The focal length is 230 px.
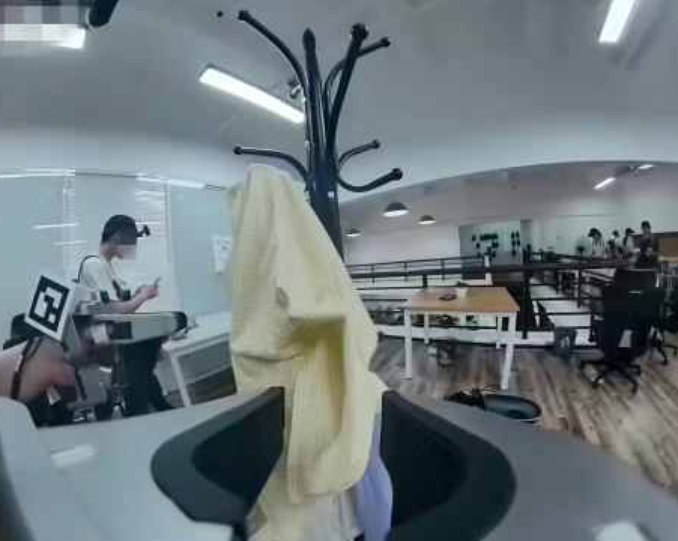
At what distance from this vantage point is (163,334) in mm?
208

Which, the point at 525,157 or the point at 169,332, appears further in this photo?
the point at 525,157

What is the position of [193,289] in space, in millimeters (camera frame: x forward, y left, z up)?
(2306, 1647, -202)

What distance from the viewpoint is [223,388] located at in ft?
6.757

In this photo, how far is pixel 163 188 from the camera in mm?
2045

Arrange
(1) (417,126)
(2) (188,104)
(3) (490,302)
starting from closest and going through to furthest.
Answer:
1. (3) (490,302)
2. (2) (188,104)
3. (1) (417,126)

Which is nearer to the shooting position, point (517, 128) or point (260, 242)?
point (260, 242)

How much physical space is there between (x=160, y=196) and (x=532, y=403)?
151.23 inches

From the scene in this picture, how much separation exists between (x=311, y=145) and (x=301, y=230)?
18.6cm

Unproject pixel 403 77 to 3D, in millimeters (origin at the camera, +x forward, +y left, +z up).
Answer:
(2368, -823, 2473)

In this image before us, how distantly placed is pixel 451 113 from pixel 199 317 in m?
3.860

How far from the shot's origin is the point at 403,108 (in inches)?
104.80

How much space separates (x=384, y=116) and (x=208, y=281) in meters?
3.170

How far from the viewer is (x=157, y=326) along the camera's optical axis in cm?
20.4

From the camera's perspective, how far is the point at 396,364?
2317mm

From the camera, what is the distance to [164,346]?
1341mm

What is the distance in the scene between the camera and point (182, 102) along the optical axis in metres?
1.996

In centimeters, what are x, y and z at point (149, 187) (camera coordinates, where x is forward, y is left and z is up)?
(192.2, 199.2, 90.2)

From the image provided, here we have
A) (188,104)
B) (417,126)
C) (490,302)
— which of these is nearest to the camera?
(490,302)

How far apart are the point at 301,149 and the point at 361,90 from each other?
130.5 cm

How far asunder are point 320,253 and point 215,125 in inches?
127.28

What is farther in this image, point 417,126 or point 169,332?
point 417,126

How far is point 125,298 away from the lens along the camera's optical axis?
40.58 inches
